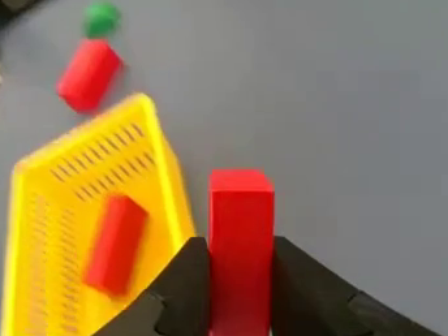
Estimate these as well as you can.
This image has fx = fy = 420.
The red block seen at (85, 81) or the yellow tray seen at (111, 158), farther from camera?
The red block.
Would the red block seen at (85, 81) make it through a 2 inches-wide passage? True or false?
True.
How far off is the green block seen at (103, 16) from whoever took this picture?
About 43.4 centimeters.
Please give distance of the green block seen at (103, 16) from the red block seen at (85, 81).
About 10.7 centimeters.
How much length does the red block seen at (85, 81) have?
About 6.5 centimeters.
